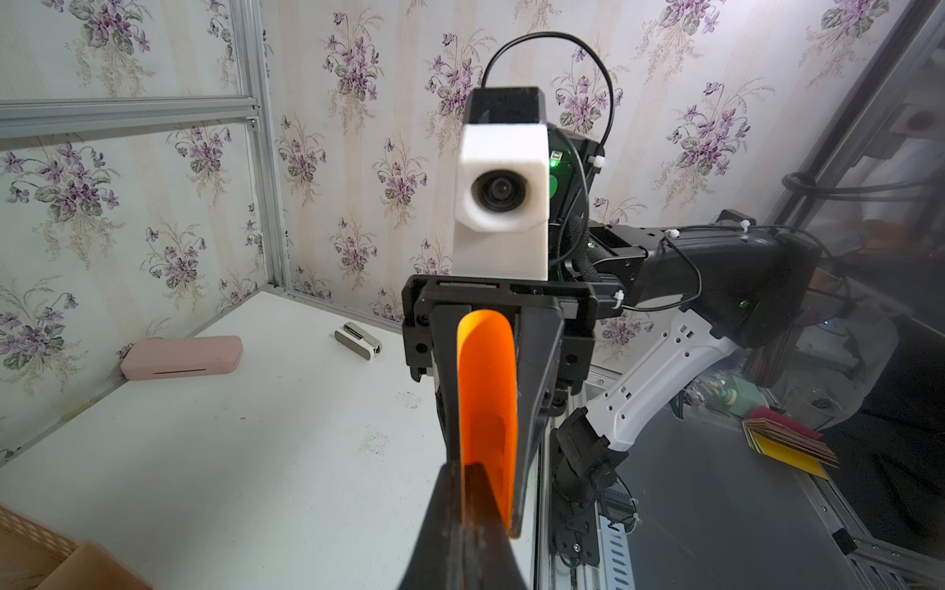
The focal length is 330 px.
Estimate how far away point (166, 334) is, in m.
0.645
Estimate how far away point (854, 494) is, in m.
0.643
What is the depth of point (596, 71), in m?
0.570
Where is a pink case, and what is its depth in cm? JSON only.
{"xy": [182, 357], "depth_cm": 58.5}
